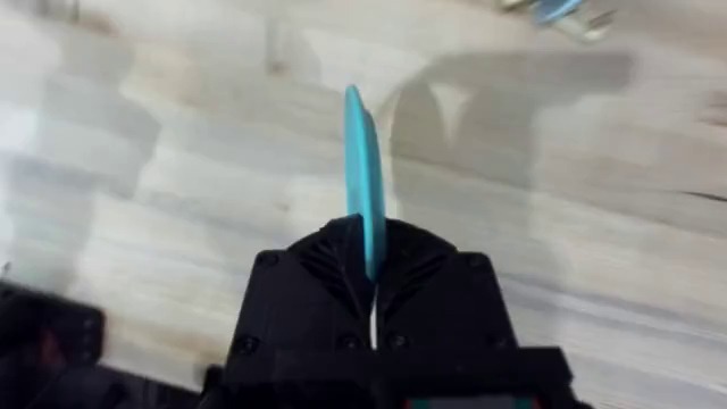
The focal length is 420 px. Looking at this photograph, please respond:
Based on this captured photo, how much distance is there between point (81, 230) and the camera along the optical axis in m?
0.443

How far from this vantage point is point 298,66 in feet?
1.233

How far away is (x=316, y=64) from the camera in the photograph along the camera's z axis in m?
0.373

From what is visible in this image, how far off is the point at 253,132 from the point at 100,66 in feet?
0.529

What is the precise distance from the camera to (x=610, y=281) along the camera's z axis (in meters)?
0.390

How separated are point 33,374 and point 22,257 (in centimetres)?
13.0

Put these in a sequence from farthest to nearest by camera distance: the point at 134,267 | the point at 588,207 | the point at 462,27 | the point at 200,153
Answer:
the point at 134,267 → the point at 200,153 → the point at 588,207 → the point at 462,27

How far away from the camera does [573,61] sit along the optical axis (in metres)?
0.347

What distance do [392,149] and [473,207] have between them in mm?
93

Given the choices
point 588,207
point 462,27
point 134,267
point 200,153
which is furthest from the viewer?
point 134,267

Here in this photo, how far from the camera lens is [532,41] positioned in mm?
347

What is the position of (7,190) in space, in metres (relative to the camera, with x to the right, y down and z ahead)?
(-0.384, -0.009, 0.442)

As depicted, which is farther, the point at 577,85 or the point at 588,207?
the point at 588,207

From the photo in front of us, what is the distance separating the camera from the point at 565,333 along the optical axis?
1.339 feet

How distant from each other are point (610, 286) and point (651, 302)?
0.135 ft

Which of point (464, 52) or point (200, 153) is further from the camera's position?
point (200, 153)

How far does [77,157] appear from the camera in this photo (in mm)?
424

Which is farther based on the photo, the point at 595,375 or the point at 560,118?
the point at 595,375

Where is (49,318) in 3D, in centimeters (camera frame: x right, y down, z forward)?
(-35.2, 13.3, 45.7)

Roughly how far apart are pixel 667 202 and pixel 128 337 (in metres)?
0.566

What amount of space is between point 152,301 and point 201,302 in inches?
2.22

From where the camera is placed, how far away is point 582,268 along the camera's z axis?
39.1 cm

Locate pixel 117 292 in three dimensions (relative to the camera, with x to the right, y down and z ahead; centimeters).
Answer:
(-27.6, 10.3, 45.6)
